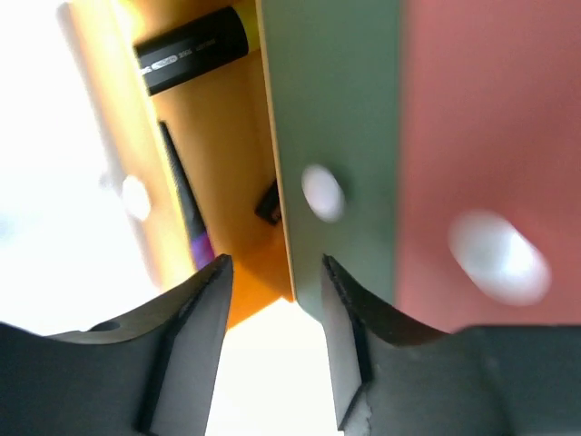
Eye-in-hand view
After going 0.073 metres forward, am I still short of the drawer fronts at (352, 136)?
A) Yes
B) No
B) No
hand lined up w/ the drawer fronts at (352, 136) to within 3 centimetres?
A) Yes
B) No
B) No
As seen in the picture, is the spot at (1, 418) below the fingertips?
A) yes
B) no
A) yes
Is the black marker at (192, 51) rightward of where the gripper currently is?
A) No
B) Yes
A) No
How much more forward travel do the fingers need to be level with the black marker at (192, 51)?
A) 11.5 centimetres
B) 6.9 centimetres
A) 11.5 centimetres
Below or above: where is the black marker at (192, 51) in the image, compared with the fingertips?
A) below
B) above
B) above
